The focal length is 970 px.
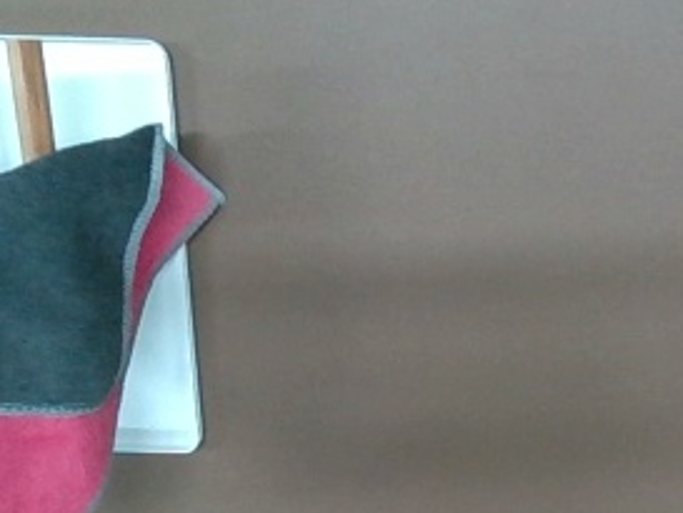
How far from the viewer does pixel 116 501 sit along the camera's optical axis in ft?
2.05

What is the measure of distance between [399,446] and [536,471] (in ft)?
0.28

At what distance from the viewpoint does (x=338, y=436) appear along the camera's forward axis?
59.1 cm

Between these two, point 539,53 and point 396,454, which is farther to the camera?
point 396,454

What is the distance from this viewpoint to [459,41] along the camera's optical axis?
0.53 m

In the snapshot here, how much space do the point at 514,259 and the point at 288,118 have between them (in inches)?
5.72

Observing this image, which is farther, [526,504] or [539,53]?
[526,504]

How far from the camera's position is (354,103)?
1.799ft

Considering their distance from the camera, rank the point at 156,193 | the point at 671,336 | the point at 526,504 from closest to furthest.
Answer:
the point at 156,193
the point at 671,336
the point at 526,504

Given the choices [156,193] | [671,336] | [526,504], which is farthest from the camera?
[526,504]

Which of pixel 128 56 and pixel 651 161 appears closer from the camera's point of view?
pixel 651 161

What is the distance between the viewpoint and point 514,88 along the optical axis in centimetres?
53.0

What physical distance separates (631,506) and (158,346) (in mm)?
299

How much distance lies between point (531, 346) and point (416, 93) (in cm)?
15.6

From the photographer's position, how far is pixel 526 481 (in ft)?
1.89

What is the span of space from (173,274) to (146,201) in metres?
0.08

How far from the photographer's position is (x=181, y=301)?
58.4cm

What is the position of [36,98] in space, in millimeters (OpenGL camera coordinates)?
(-132, 68, -474)

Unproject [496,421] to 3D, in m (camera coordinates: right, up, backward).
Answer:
(0.092, -0.099, -0.572)

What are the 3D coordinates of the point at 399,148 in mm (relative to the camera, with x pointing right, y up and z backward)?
(33, 58, -549)

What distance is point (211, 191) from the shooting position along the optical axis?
0.55 m

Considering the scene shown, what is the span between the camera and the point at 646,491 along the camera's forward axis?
1.853 ft

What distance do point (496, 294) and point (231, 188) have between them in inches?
6.27
